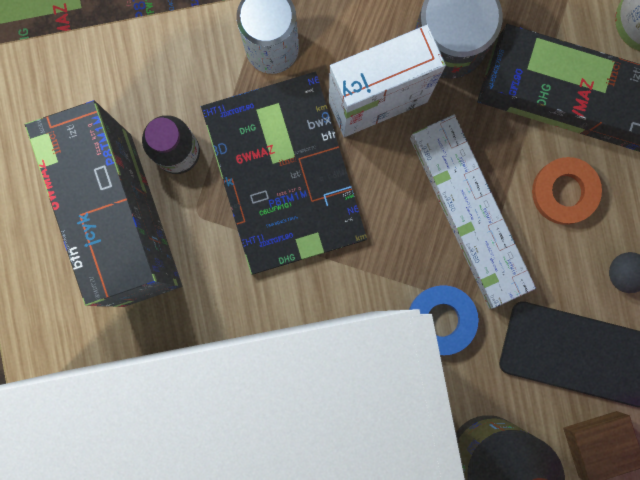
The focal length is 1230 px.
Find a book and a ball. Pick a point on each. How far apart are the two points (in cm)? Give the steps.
Book: pixel (283, 173), depth ≈ 119.2 cm
Ball: pixel (626, 272), depth ≈ 116.6 cm
Gap in the image plane ≈ 34.0 cm
Depth gap = 119.2 - 116.6 = 2.6 cm
Total distance = √(gap in the image plane² + depth gap²) = √(34.0² + 2.6²) = 34.1 cm
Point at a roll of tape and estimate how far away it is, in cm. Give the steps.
Location: (585, 183)
Opposite edges: (536, 206), (597, 175)
Apparent span = √((597 - 536)² + (206 - 175)²) = 68 px
Real span ≈ 6.7 cm
Distance from the camera = focal length × real span / apparent span = 1230 × 6.7 / 68 = 121.2 cm
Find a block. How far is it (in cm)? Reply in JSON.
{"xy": [604, 446], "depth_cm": 114.3}
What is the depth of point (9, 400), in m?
0.625
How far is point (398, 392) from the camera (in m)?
0.625
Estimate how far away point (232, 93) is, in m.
1.215
